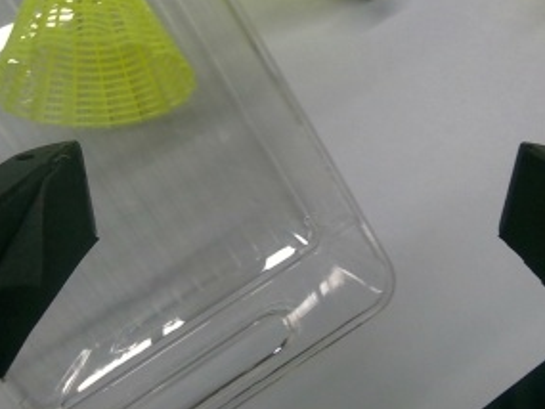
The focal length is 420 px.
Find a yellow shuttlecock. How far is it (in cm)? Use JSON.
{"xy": [92, 71], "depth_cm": 16.3}
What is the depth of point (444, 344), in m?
0.216
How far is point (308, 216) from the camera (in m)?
0.195
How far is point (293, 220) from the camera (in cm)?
19.4
